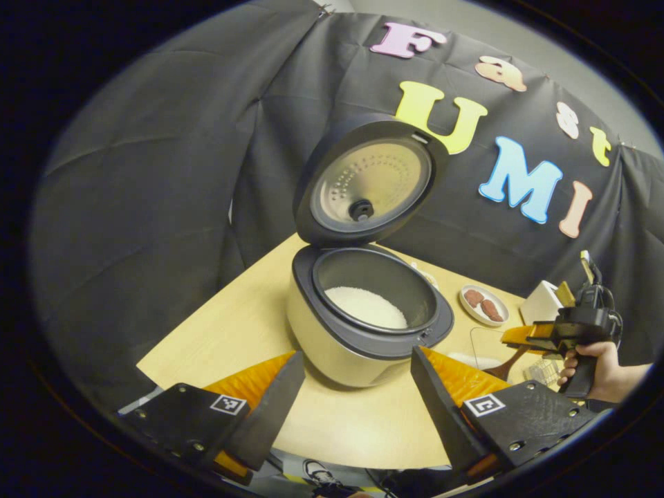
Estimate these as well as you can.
In this image, the depth of pixel (x=510, y=134) is roughly 53.9 cm.
Between pixel (x=303, y=97) and pixel (x=248, y=285), the one lying at greater depth is pixel (x=303, y=97).
Pixel (x=260, y=153) sits 80.0 cm from the camera.
The depth of pixel (x=198, y=250) is 76.4 cm.
